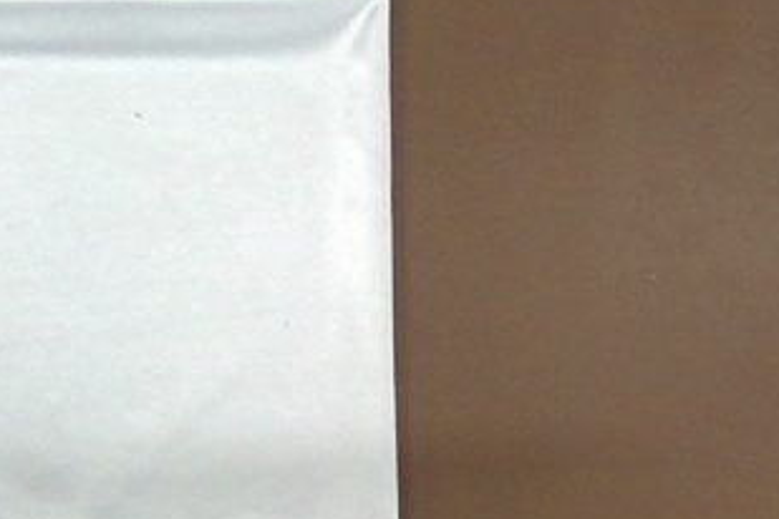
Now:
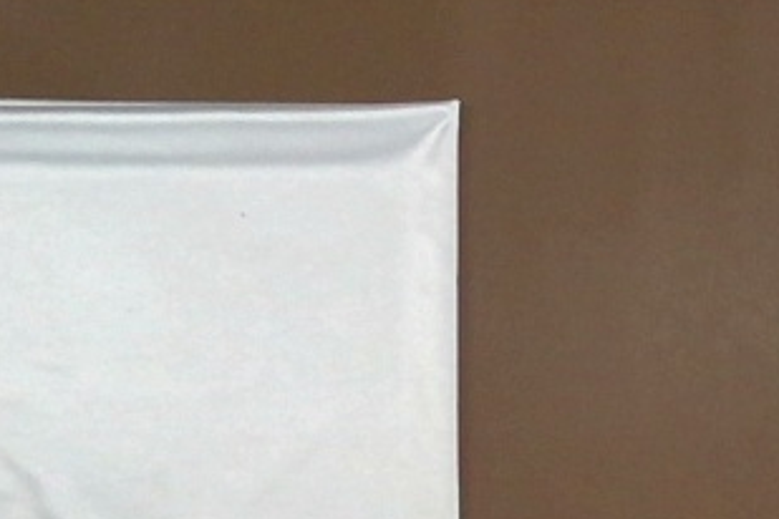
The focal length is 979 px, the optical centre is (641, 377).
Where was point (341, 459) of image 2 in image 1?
[261, 400]
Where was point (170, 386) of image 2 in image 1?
[61, 316]
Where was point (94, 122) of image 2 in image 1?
out of view
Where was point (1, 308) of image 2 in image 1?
out of view
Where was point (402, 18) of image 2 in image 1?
out of view
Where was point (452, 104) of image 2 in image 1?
out of view
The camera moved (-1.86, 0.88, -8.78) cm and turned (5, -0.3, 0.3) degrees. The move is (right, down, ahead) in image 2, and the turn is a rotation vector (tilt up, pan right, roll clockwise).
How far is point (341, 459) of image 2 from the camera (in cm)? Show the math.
In image 1: (261, 400)
Lens distortion: small
Corrected for the turn = (261, 400) rotated by (-5, 0.3, -0.3) degrees = (265, 488)
Parallax in x = 265 - 341 = -76 px
Pixels from centre = 265 - 641 = -376 px
Depth = (focal length * move right - pixels from centre * move ahead) / parallax = (979 * (-1.86) - (-376) * (-8.78)) / (-76) = (-1820.94 - 3301.28) / (-76) = -5122.22 / (-76) = 67.4 cm
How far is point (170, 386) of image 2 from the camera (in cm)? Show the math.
In image 1: (61, 316)
Lens distortion: small
Corrected for the turn = (61, 316) rotated by (-5, 0.3, -0.3) degrees = (69, 405)
Parallax in x = 69 - 170 = -101 px
Pixels from centre = 69 - 641 = -572 px
Depth = (focal length * move right - pixels from centre * move ahead) / parallax = (979 * (-1.86) - (-572) * (-8.78)) / (-101) = (-1820.94 - 5022.16) / (-101) = -6843.1 / (-101) = 67.8 cm
